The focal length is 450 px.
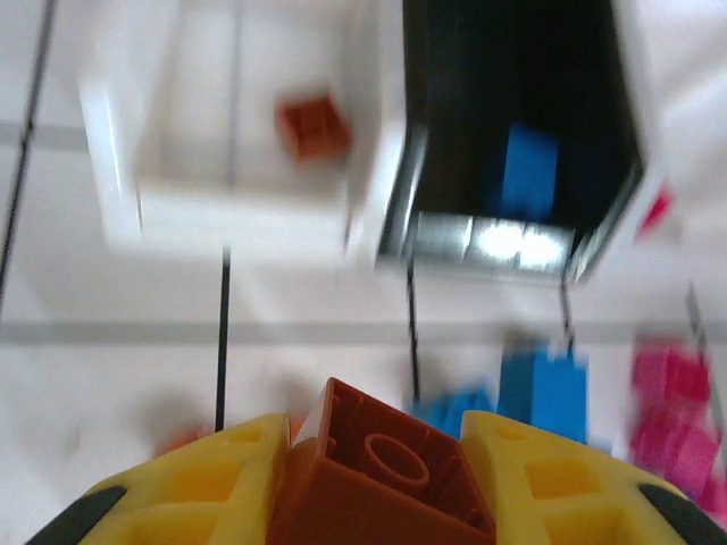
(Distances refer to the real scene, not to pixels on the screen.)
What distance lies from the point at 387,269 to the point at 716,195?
0.226 metres

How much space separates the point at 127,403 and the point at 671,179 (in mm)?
372

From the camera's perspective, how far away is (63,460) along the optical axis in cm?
19.2

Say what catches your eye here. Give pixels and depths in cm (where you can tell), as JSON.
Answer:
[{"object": "blue brick", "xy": [528, 170], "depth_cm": 24.9}, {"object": "orange-brown brick", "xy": [381, 488]}]

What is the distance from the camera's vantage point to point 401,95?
187mm

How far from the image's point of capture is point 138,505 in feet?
0.194

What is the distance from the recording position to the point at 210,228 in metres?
0.199

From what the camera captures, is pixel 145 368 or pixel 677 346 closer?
pixel 145 368

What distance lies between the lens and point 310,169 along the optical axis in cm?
25.2

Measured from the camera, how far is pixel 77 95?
23.5 centimetres

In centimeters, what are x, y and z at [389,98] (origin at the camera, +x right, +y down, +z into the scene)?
(1.2, -7.4, 18.8)

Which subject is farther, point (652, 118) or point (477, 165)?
point (477, 165)

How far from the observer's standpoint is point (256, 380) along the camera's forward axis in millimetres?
220

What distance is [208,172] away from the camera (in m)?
0.239

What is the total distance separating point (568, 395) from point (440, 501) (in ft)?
0.622

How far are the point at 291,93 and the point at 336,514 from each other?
0.813 ft

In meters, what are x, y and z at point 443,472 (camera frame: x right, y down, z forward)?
(0.012, 0.030, 0.068)

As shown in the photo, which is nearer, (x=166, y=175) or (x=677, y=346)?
(x=166, y=175)
